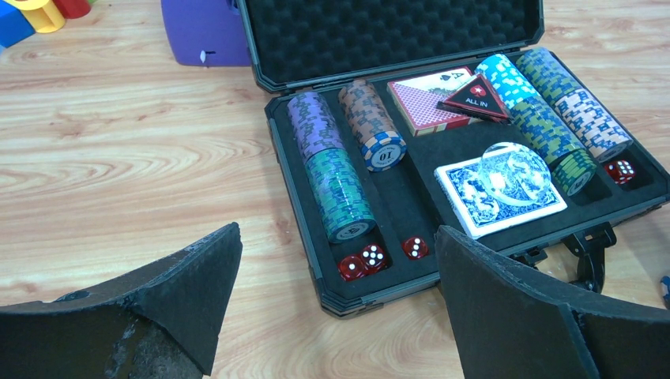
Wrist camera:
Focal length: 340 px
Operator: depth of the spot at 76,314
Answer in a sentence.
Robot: Relative to the camera, the spot at 76,314 sits at a depth of 56 millimetres.
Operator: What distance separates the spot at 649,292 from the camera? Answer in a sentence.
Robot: In camera coordinates, the spot at 649,292 has a depth of 303 millimetres.
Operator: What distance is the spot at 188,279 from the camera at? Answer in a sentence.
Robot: The range from the camera to the spot at 188,279 is 97 millimetres.
